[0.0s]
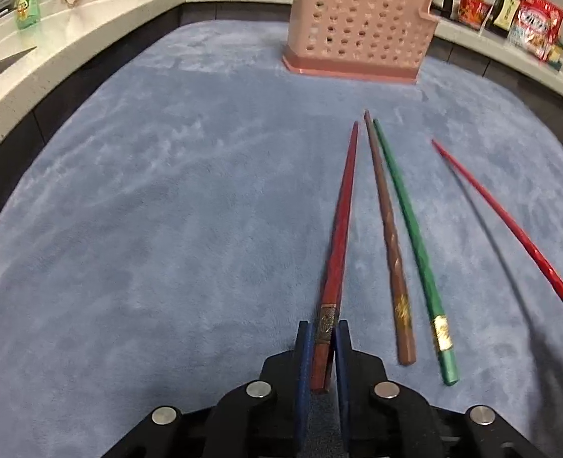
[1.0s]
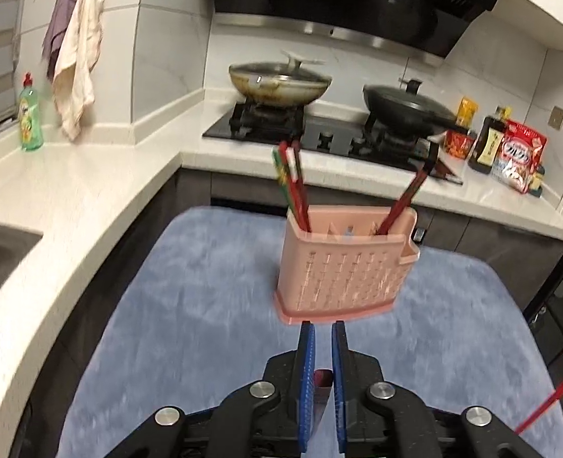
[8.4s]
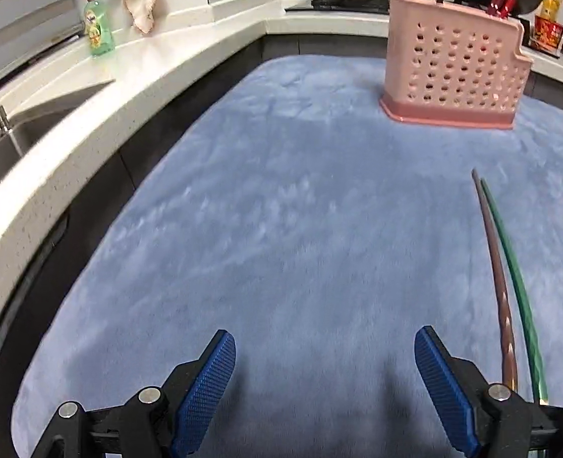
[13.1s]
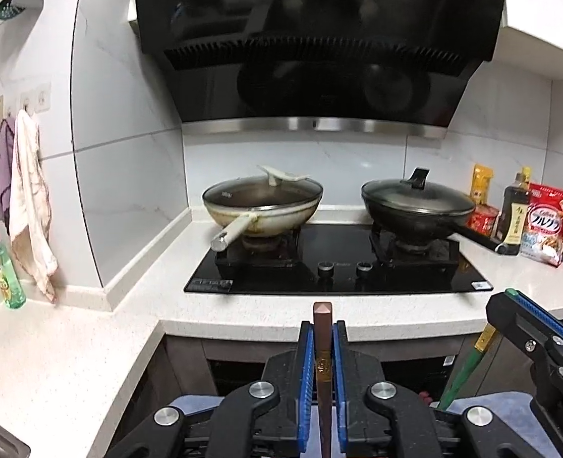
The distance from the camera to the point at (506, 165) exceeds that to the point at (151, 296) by 11.3 inches.
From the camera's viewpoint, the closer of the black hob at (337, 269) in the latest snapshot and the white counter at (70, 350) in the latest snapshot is the white counter.
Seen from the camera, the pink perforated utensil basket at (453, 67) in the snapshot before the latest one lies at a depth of 10.3 inches.
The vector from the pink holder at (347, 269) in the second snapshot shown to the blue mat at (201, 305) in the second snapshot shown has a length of 8.0 inches.
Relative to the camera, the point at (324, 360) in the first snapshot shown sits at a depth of 4.6 inches.
